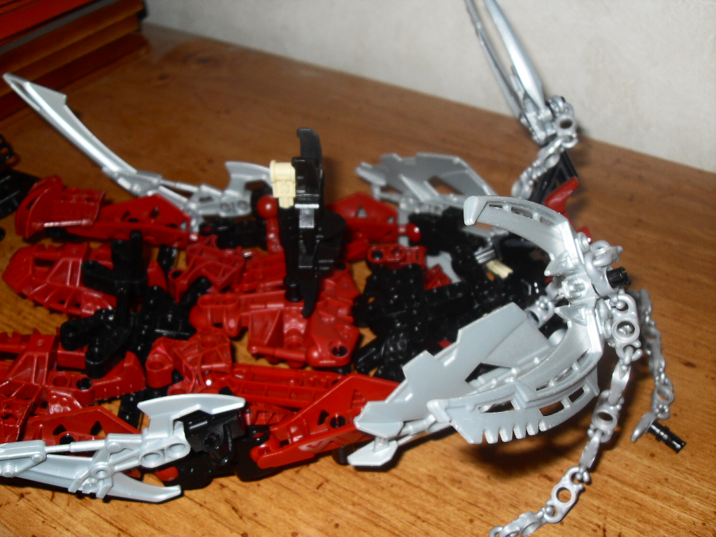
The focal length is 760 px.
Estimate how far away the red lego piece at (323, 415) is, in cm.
25.4
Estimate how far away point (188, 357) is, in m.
0.27
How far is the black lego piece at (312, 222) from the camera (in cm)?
26.3
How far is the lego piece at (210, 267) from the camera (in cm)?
31.4
